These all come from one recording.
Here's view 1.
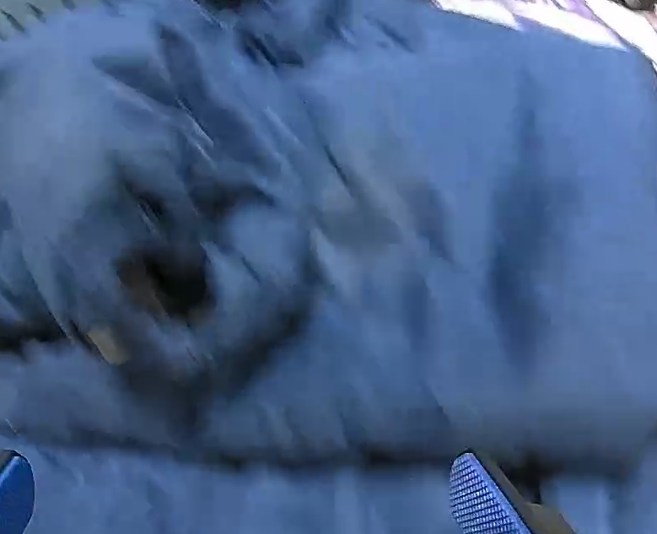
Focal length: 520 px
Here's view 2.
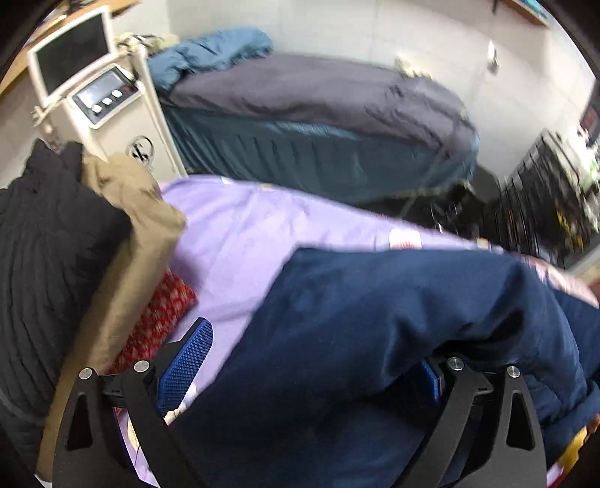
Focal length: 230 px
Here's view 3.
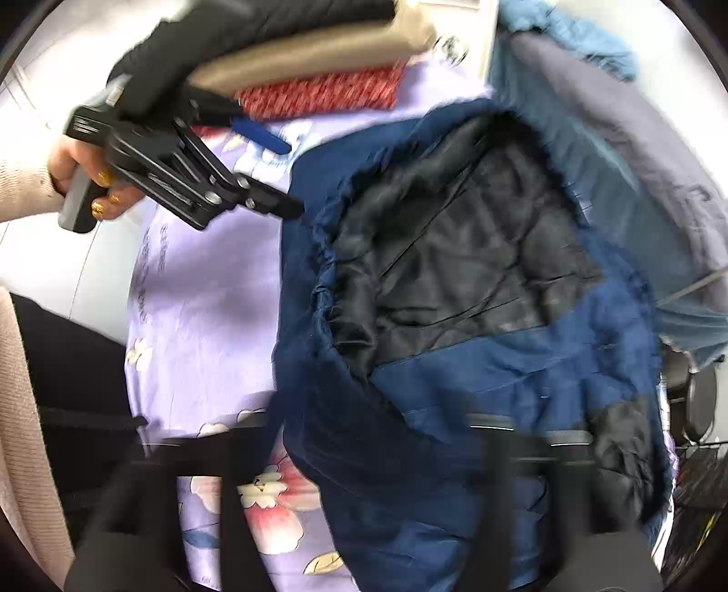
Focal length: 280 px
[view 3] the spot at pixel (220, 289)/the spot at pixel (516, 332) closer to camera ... the spot at pixel (516, 332)
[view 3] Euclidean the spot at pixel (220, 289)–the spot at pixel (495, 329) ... 11.7 inches
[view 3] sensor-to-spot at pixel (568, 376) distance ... 8.4 inches
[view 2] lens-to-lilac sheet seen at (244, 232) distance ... 16.6 inches
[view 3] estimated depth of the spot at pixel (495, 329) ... 9.1 inches
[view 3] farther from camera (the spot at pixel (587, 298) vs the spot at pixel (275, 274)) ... the spot at pixel (275, 274)
